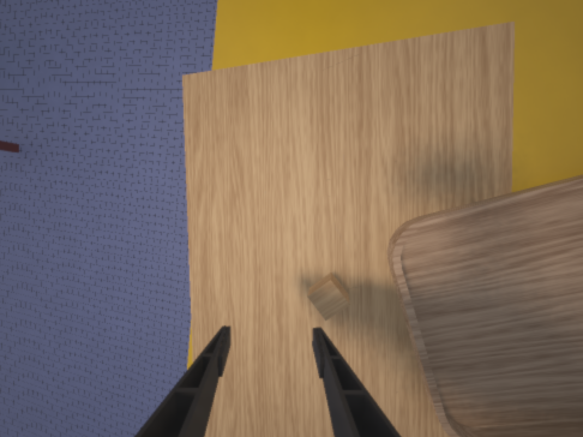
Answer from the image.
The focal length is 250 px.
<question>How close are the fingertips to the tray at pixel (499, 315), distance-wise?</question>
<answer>Approximately 21.6 centimetres</answer>
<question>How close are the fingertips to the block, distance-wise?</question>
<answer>Approximately 10.2 centimetres</answer>
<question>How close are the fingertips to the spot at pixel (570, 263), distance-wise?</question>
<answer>Approximately 25.7 centimetres</answer>
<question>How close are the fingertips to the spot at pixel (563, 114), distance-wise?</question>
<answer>Approximately 29.1 centimetres</answer>
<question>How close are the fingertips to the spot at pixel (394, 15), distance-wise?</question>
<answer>Approximately 29.2 centimetres</answer>
